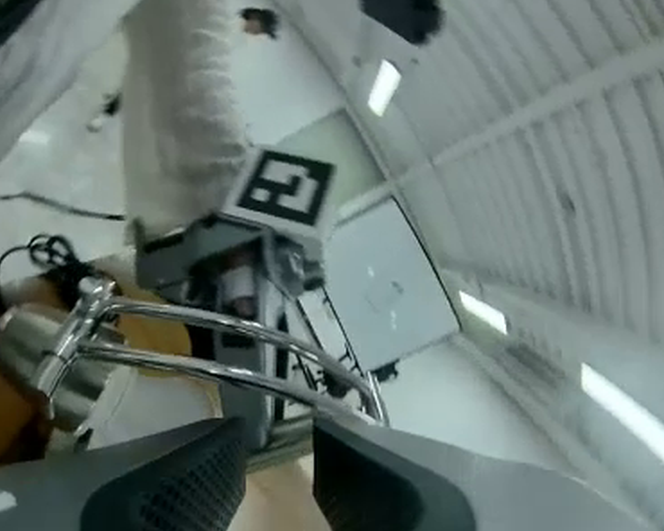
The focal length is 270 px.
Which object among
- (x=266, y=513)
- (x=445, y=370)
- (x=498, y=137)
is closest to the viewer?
(x=266, y=513)

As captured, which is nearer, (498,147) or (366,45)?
(498,147)

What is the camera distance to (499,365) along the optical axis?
3215 millimetres

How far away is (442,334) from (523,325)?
5.411 ft

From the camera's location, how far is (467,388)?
338.5 cm

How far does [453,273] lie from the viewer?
13.021 feet

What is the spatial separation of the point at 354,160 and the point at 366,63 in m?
1.516

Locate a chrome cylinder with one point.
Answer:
(38, 348)

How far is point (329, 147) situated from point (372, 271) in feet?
9.775

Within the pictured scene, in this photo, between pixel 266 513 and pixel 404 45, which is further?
pixel 404 45

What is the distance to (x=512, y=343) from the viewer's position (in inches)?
127.56

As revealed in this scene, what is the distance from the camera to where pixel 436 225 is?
13.799 feet

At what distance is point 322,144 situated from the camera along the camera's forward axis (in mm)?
4263

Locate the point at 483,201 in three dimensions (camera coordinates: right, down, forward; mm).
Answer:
(1670, -694, 2853)

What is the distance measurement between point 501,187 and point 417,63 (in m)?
1.500

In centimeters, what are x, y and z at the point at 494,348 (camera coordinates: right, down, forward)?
(227.9, 111.1, 350.4)

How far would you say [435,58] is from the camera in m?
2.210

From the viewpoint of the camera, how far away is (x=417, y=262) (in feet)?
6.815
